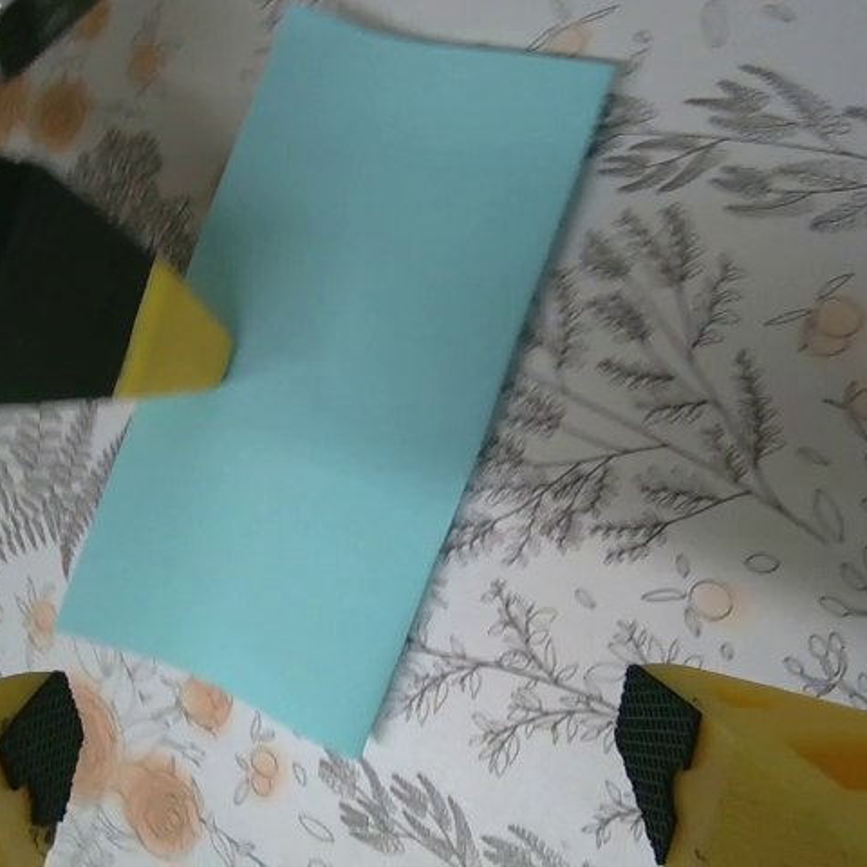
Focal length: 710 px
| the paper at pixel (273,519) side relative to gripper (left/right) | left |
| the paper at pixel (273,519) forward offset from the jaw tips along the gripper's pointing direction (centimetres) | 10.5 |
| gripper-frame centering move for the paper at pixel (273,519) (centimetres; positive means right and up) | (-2.0, -3.7) |
